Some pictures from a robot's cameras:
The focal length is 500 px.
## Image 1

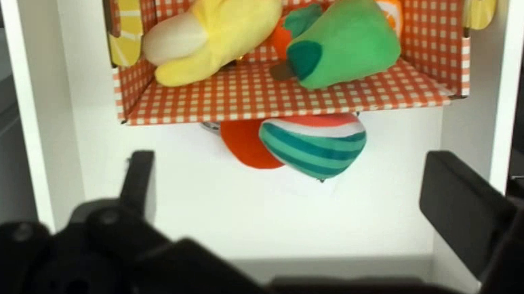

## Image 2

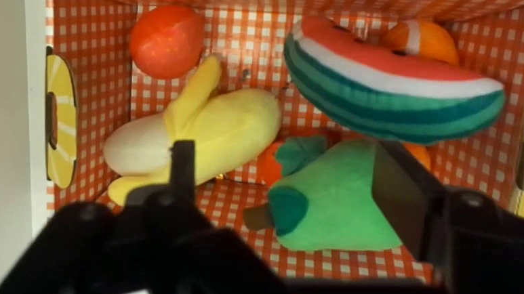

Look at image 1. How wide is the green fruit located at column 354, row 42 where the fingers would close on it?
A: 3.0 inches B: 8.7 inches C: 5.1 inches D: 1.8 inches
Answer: A
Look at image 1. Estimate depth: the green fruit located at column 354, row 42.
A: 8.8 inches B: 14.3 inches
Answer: B
